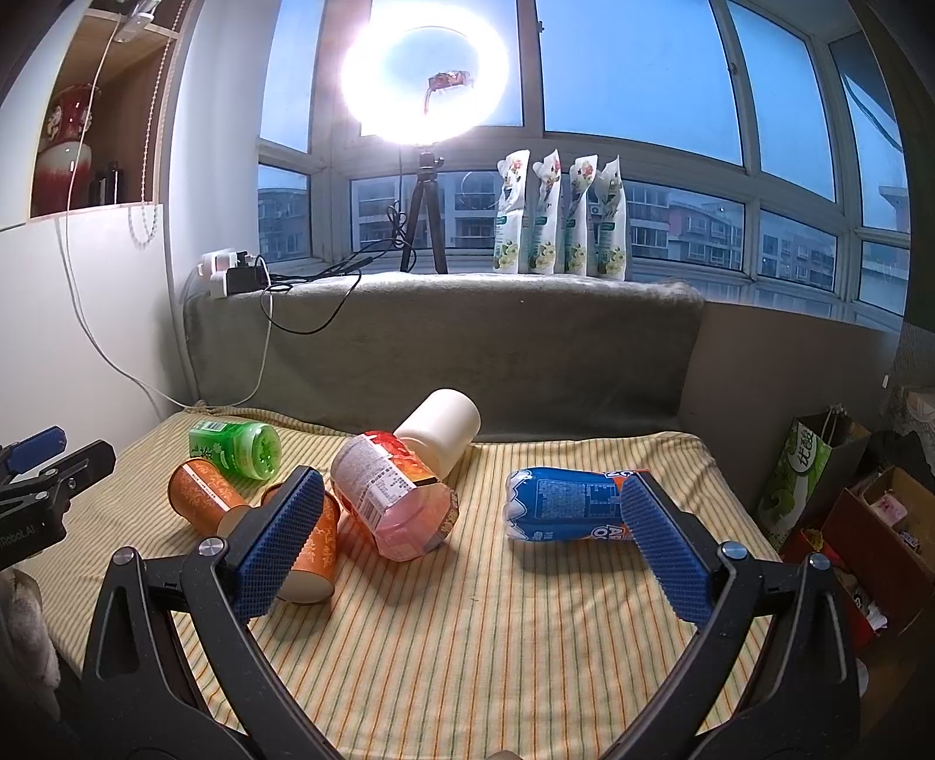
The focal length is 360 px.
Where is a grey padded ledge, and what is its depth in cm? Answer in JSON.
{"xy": [443, 345], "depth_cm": 47.1}
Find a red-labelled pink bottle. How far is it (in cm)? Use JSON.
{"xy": [394, 502], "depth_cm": 24.0}
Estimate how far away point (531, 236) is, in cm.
59.6
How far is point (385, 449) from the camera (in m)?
0.291
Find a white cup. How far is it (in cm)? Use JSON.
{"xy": [442, 426], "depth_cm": 36.5}
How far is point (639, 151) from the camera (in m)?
0.998
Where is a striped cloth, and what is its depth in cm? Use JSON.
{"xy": [467, 643], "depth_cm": 19.4}
